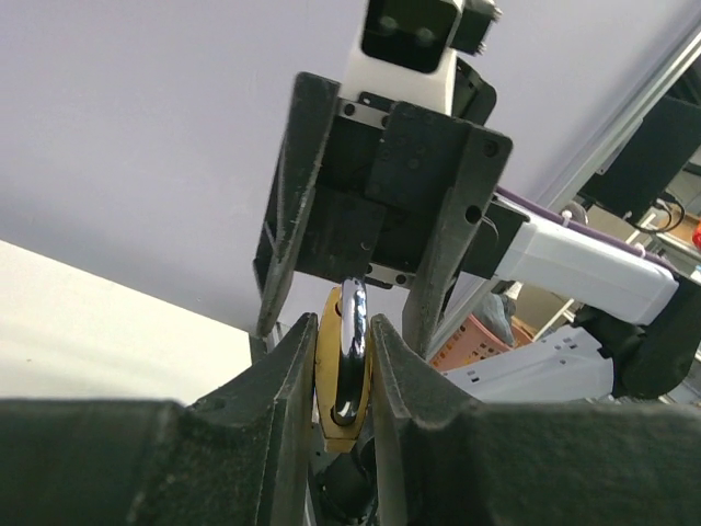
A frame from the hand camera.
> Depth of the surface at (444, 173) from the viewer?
Along the camera's viewing axis, the surface at (444, 173) is 20.7 cm out.
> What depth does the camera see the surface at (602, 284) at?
The surface at (602, 284) appears at a camera distance of 36.8 cm.
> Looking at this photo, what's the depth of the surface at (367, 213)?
From where the picture was taken, the surface at (367, 213) is about 21.7 cm away.
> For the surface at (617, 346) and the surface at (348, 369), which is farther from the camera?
Between the surface at (617, 346) and the surface at (348, 369), the greater distance from the camera belongs to the surface at (617, 346).
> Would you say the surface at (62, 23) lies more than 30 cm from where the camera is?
Yep.
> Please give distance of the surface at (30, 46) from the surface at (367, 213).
Between the surface at (30, 46) and the surface at (367, 213), the distance is 47.5 cm.
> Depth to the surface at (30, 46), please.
The surface at (30, 46) sits 45.3 cm from the camera.
